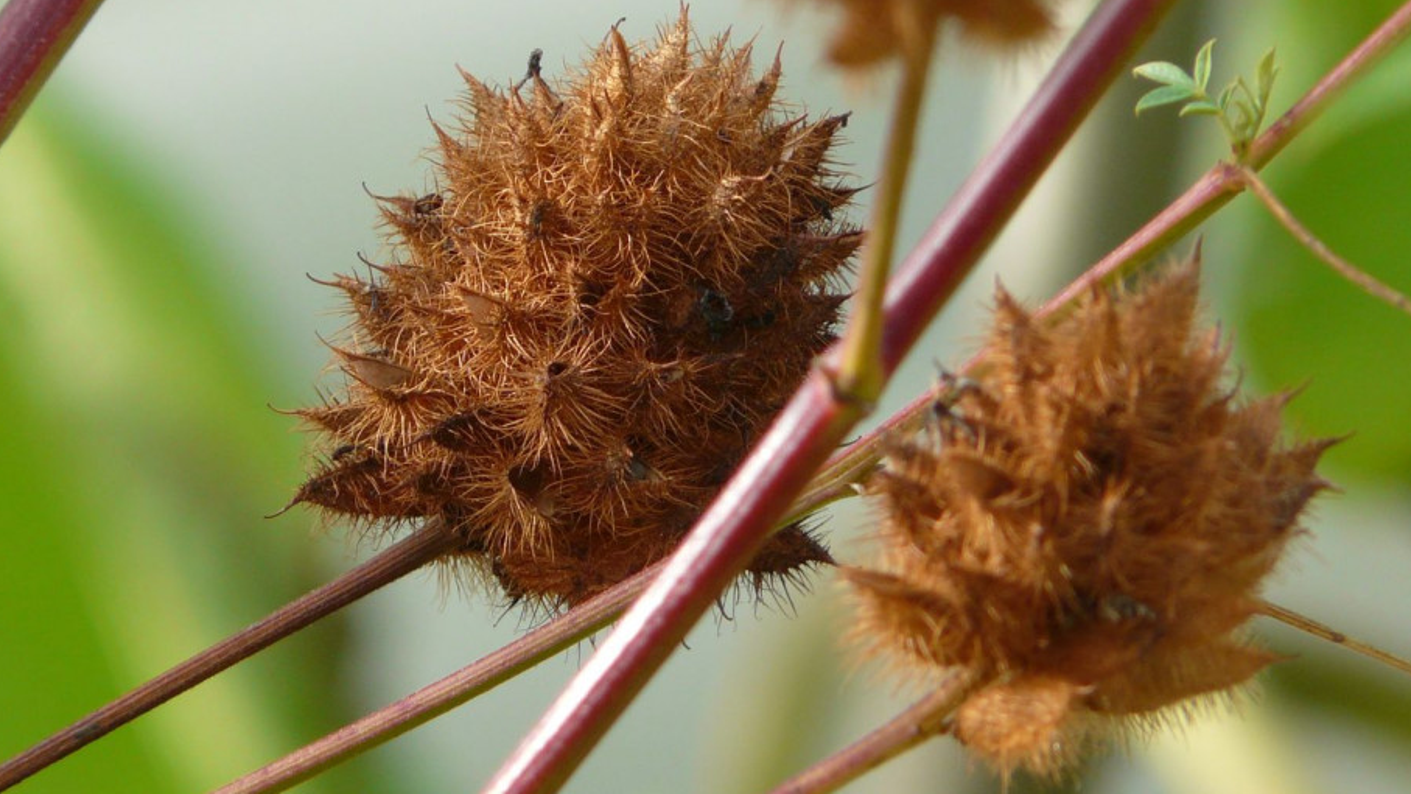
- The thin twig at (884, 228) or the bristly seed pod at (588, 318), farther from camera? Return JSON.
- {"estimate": "bristly seed pod"}
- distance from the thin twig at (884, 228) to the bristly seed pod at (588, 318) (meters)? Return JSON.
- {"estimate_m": 0.03}
